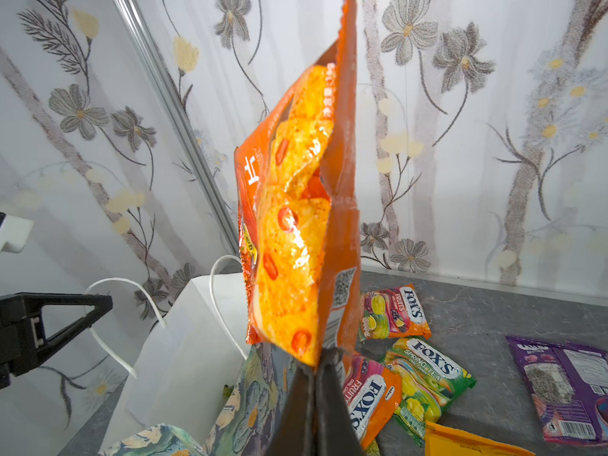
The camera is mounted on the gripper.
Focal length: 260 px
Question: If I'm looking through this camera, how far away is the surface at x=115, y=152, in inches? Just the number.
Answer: 24.1

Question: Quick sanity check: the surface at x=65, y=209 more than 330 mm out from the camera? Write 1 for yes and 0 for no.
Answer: 1

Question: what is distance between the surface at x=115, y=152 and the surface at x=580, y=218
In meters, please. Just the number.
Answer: 0.987

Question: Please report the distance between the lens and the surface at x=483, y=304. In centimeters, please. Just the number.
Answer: 54.9

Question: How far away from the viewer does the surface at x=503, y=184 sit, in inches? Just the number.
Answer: 19.4

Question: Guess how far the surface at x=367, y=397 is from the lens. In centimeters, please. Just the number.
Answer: 42.6

